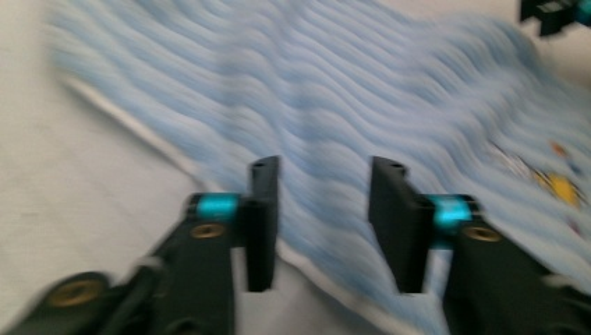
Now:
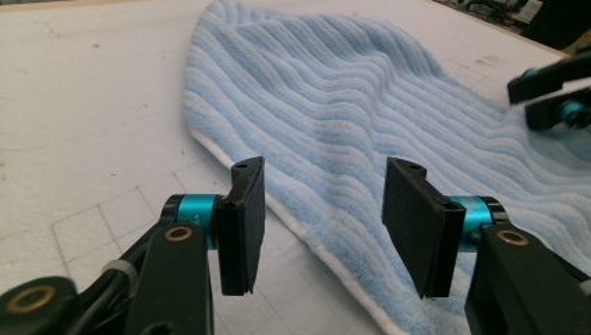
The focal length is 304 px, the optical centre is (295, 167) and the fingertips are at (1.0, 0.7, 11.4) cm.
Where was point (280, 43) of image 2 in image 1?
out of view
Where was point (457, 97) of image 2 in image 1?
[375, 18]
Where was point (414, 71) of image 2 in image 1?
out of view
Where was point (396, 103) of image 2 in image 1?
[308, 29]
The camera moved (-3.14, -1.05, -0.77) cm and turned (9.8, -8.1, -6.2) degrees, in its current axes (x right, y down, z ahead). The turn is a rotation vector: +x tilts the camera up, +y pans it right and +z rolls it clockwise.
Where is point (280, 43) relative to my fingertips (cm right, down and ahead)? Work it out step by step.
In image 1: out of view, so can't triangulate
Depth ≈ 26.6 cm
Right of the camera = (x - centre x) * depth / focal length = (280 - 295) * 26.6 / 304 = -1.3 cm
Down from the camera = (y - centre y) * depth / focal length = (43 - 167) * 26.6 / 304 = -10.8 cm
From the fingertips = (right, down, depth) - fingertips = (-1.3, -10.8, 26.6) - (1.0, 0.7, 11.4) = (-2.3, -11.5, 15.2) cm
If I closed now, would that point be between the fingertips? no
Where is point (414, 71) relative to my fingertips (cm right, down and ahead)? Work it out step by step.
In image 1: out of view, so can't triangulate
Depth ≈ 29.4 cm
Right of the camera = (x - centre x) * depth / focal length = (414 - 295) * 29.4 / 304 = 11.5 cm
Down from the camera = (y - centre y) * depth / focal length = (71 - 167) * 29.4 / 304 = -9.3 cm
From the fingertips = (right, down, depth) - fingertips = (11.5, -9.3, 29.4) - (1.0, 0.7, 11.4) = (10.5, -10.0, 18.0) cm
If I closed now, would that point be between the fingertips? no
